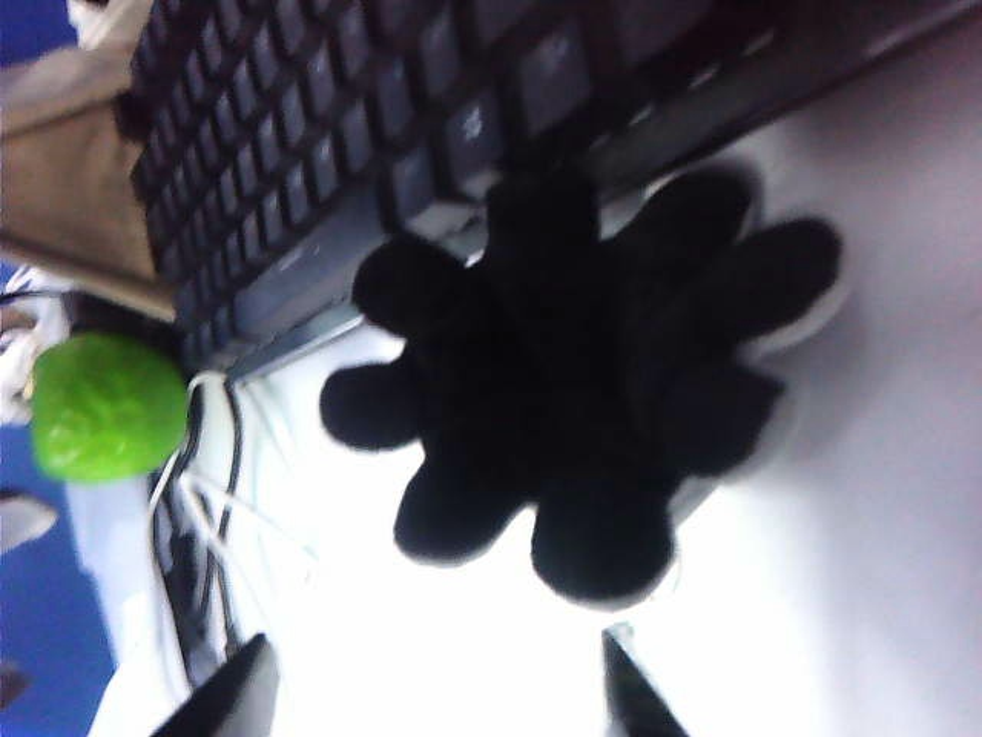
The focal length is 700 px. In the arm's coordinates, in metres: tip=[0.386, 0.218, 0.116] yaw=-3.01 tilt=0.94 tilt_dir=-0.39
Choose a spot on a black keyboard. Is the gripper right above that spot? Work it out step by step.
Black keyboard: pixel (318, 129)
Where the gripper would land: (758, 516)
Offset right in the picture ~ -0.103 m
Offset up in the picture ~ 0.085 m
Picture right, in the arm's axes = (cos(yaw), sin(yaw)) = (cos(-3.01), sin(-3.01)) = (-0.991, -0.131)
Picture up, in the arm's axes = (-sin(yaw), cos(yaw)) = (0.131, -0.991)
Move = offset right * picture right + offset up * picture up = -0.103 * (-0.991, -0.131) + 0.085 * (0.131, -0.991) = (0.113, -0.071) m
Target = tip + move = (0.386, 0.218) + (0.113, -0.071) = (0.499, 0.147) m
Distance to move = sqrt(0.113**2 + (-0.071)**2) = 0.133 m
Lined up (within 0.02 m)? 0.133 >= 0.02, so no
